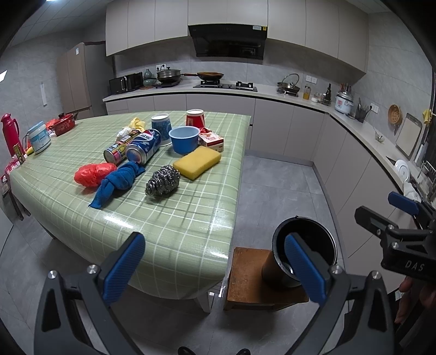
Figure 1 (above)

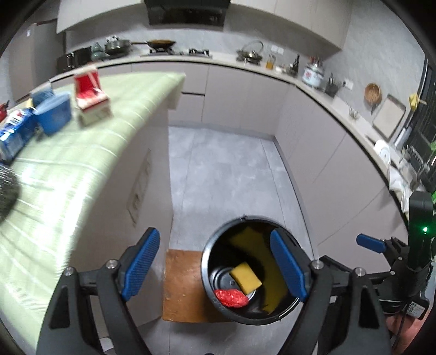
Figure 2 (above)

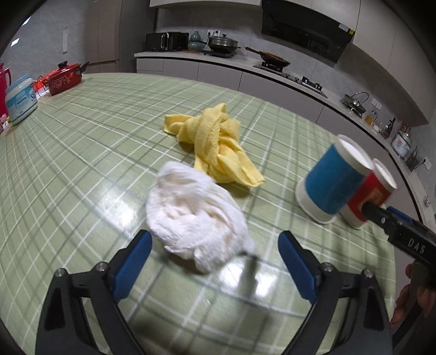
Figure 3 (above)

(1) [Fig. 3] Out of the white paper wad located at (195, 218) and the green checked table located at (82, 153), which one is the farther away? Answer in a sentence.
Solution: My answer is the green checked table.
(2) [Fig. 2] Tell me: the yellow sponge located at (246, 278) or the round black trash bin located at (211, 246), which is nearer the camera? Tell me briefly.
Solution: the round black trash bin
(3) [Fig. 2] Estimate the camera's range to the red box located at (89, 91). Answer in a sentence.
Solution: The red box located at (89, 91) sits about 22.2 cm away.
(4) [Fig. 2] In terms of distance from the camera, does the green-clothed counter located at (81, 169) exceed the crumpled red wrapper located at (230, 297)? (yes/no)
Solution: No
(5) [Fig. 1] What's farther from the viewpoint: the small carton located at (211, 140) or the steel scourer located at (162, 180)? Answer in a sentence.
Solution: The more distant is the small carton.
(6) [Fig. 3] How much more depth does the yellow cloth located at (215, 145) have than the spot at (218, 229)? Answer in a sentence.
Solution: The yellow cloth located at (215, 145) is farther by 5.4 cm.
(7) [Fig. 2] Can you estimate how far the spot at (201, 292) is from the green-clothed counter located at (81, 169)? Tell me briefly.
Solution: Around 47.6 cm, point to point.
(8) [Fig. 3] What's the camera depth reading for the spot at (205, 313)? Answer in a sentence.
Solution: I'd say 9.3 cm.
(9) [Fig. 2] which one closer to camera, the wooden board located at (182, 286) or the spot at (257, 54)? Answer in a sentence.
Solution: The wooden board located at (182, 286) is closer to the camera.
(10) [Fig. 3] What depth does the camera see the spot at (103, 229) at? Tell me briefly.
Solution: Somewhere near 12.0 cm.
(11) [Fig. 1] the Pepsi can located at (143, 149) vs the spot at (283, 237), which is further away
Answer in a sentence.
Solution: The spot at (283, 237) is further.
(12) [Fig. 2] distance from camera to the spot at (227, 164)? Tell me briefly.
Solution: Looks like 147.4 cm.
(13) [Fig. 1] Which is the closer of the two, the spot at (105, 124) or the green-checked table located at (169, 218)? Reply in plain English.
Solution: The green-checked table located at (169, 218), by the look of it.
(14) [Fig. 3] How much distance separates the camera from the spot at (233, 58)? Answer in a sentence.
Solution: The spot at (233, 58) sits about 138.5 cm away.
